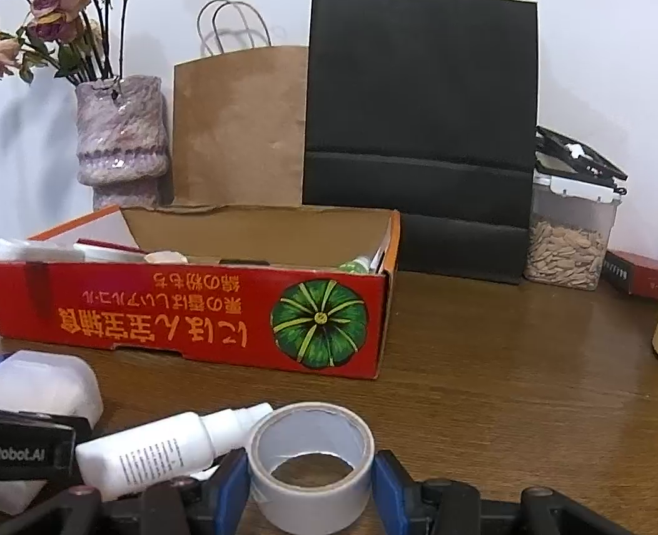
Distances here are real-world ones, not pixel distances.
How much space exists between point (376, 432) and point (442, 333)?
14.6 centimetres

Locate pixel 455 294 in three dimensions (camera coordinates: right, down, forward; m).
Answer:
(0.128, 0.025, 0.460)

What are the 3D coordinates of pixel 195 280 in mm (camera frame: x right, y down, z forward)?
(-84, 7, 287)

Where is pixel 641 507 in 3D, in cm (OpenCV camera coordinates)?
(16.4, 11.3, 17.5)

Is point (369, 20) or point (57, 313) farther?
point (369, 20)

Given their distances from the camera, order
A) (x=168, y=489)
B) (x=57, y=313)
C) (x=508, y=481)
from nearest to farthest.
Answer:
(x=168, y=489), (x=508, y=481), (x=57, y=313)

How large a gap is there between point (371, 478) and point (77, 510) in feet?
0.29

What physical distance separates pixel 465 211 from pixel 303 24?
1.141 ft

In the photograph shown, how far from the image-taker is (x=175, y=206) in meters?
0.53

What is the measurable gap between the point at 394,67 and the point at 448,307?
0.27 metres

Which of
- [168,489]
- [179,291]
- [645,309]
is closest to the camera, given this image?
[168,489]

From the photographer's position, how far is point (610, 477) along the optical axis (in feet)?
0.65

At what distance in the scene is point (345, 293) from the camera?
27.5 cm

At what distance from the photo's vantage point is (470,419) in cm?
25.3

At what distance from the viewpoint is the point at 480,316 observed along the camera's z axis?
1.337 feet

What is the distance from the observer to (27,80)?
1.732 feet

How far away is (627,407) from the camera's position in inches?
10.40

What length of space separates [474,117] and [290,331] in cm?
33.2

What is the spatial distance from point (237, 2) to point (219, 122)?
183 mm

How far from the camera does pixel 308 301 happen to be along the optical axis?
28.0 cm

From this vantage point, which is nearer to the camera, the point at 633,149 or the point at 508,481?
the point at 508,481

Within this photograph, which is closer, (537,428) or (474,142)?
(537,428)

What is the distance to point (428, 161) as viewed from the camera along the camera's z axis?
1.643ft
